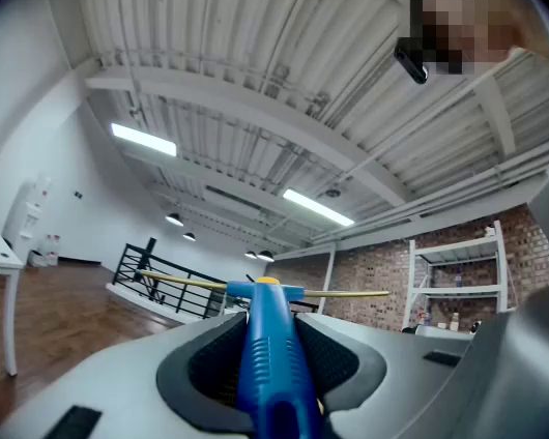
How far away does the point at (316, 125) sit from the point where this was shot?
(A) 45 cm (B) 69 cm (C) 165 cm (D) 107 cm
C
How far away does the point at (178, 237) sit from the point where this was shot?
(A) 461 cm (B) 238 cm (C) 123 cm (D) 63 cm
A
How far away does the point at (321, 284) sit from the point where this was shot?
(A) 359 cm (B) 244 cm (C) 166 cm
A
How far away does the point at (276, 110) sit from the point where this was shot?
(A) 72 cm (B) 151 cm
B
How far away does the point at (369, 306) sit from the point where this was shot?
(A) 228 cm (B) 379 cm
A
How far away does the point at (344, 207) sit from the point where this was shot?
(A) 217 cm (B) 307 cm
B
Distance, the point at (311, 181) to the point at (178, 237)?
(A) 965 cm (B) 4642 cm (C) 440 cm (D) 2116 cm
C
What's the distance from my viewpoint to the point at (311, 181)?
(A) 183 cm (B) 269 cm
B
